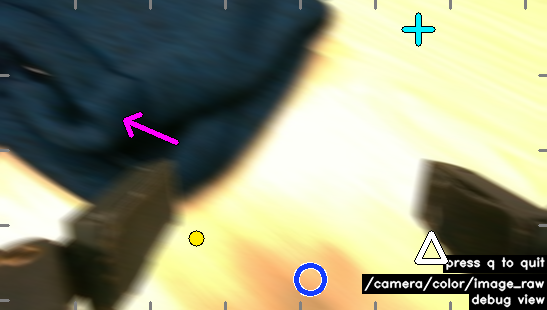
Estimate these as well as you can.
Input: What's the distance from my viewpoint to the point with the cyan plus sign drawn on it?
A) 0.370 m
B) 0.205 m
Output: B
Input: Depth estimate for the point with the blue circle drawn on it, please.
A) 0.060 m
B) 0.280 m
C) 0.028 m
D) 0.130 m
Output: D
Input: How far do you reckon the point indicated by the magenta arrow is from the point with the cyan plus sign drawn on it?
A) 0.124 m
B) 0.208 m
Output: B
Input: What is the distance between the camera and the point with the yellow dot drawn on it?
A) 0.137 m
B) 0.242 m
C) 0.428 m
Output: A
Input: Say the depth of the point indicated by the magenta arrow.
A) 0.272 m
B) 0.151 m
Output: B
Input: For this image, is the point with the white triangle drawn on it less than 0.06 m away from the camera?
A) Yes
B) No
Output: B
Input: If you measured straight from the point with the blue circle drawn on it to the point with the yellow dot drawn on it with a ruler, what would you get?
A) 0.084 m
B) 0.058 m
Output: B
